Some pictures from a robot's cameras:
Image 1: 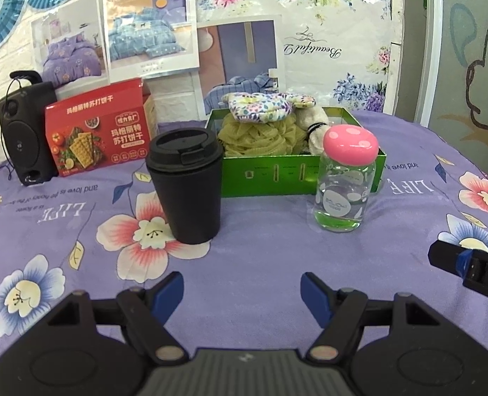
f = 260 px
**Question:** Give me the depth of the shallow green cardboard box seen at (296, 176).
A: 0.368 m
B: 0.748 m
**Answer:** A

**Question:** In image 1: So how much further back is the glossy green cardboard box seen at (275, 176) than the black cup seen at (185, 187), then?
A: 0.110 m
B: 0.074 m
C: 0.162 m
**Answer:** A

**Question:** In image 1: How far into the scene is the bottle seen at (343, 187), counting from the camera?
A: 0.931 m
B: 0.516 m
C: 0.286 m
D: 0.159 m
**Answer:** C

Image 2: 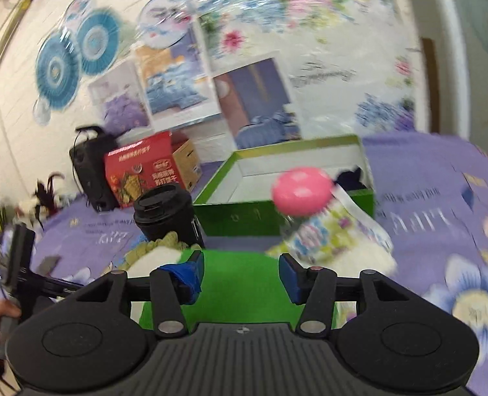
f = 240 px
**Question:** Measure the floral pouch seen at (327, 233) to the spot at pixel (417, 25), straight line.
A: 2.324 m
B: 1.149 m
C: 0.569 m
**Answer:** C

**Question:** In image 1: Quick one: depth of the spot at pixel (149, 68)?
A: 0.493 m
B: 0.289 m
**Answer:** A

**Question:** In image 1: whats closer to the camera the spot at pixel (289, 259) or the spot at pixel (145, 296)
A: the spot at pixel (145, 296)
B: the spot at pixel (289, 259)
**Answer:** A

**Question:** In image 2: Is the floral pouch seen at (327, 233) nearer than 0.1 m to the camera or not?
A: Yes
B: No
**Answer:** B

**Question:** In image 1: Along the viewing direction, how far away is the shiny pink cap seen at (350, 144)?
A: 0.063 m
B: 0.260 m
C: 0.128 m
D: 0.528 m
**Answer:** B

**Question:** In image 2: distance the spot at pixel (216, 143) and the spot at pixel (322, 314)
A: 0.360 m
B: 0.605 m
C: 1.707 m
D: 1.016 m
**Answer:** B

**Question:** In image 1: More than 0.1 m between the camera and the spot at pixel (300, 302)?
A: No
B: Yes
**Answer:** B

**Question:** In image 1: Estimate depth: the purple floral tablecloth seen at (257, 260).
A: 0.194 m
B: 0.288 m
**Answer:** B

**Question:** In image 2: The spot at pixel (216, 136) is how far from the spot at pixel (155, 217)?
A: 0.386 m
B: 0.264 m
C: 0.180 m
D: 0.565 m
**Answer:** A

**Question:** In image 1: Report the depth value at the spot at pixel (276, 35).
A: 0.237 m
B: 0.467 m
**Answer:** B

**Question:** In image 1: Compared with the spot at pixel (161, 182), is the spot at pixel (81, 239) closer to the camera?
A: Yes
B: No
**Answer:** B

